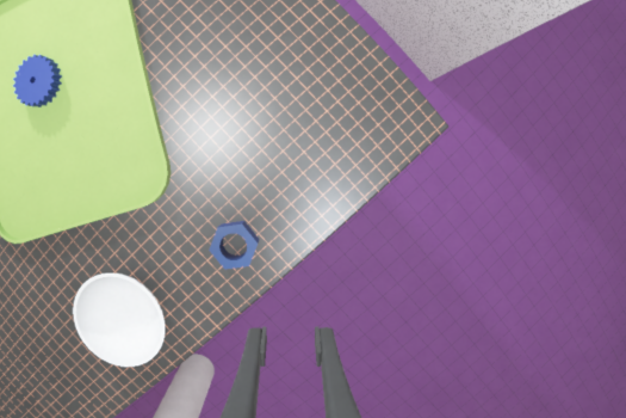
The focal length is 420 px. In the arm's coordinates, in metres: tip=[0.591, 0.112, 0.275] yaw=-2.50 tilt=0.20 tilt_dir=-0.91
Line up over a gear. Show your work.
Gear: at (37, 81)
Going straight down, the gripper lands at: (291, 242)
Gap right in the picture ≈ -0.249 m
Gap up in the picture ≈ 0.161 m
Picture right, in the arm's axes = (cos(yaw), sin(yaw)) = (cos(-2.50), sin(-2.50)) = (-0.801, -0.598)
Picture up, in the arm's axes = (-sin(yaw), cos(yaw)) = (0.598, -0.801)
Move = gap right · picture right + gap up · picture up = -0.249 · (-0.801, -0.598) + 0.161 · (0.598, -0.801) = (0.296, 0.020) m
New position = tip + move = (0.591, 0.112) + (0.296, 0.020) = (0.887, 0.132) m
Length of the move = √(0.296² + 0.020²) = 0.297 m
Lined up already (within 0.02 m)? 0.297 ≥ 0.02, so no
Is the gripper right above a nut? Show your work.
Nut: at (224, 253)
Going straight down, the gripper lands at: (291, 242)
Gap right in the picture ≈ -0.061 m
Gap up in the picture ≈ -0.008 m
Picture right, in the arm's axes = (cos(yaw), sin(yaw)) = (cos(-2.50), sin(-2.50)) = (-0.801, -0.598)
Picture up, in the arm's axes = (-sin(yaw), cos(yaw)) = (0.598, -0.801)
Move = gap right · picture right + gap up · picture up = -0.061 · (-0.801, -0.598) + (-0.008) · (0.598, -0.801) = (0.044, 0.043) m
New position = tip + move = (0.591, 0.112) + (0.044, 0.043) = (0.635, 0.155) m
Length of the move = √(0.044² + 0.043²) = 0.062 m
Lined up (within 0.02 m)? 0.062 ≥ 0.02, so no
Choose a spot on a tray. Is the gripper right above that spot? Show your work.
Tray: at (91, 112)
Going straight down, the gripper lands at: (291, 242)
Gap right in the picture ≈ -0.193 m
Gap up in the picture ≈ 0.127 m
Picture right, in the arm's axes = (cos(yaw), sin(yaw)) = (cos(-2.50), sin(-2.50)) = (-0.801, -0.598)
Picture up, in the arm's axes = (-sin(yaw), cos(yaw)) = (0.598, -0.801)
Move = gap right · picture right + gap up · picture up = -0.193 · (-0.801, -0.598) + 0.127 · (0.598, -0.801) = (0.231, 0.014) m
New position = tip + move = (0.591, 0.112) + (0.231, 0.014) = (0.822, 0.126) m
Length of the move = √(0.231² + 0.014²) = 0.231 m
Lined up (within 0.02 m)? 0.231 ≥ 0.02, so no
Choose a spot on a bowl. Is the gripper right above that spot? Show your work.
Bowl: at (119, 319)
Going straight down, the gripper lands at: (291, 242)
Gap right in the picture ≈ -0.175 m
Gap up in the picture ≈ -0.081 m
Picture right, in the arm's axes = (cos(yaw), sin(yaw)) = (cos(-2.50), sin(-2.50)) = (-0.801, -0.598)
Picture up, in the arm's axes = (-sin(yaw), cos(yaw)) = (0.598, -0.801)
Move = gap right · picture right + gap up · picture up = -0.175 · (-0.801, -0.598) + (-0.081) · (0.598, -0.801) = (0.092, 0.170) m
New position = tip + move = (0.591, 0.112) + (0.092, 0.170) = (0.683, 0.282) m
Length of the move = √(0.092² + 0.170²) = 0.193 m
Lined up (within 0.02 m)? 0.193 ≥ 0.02, so no
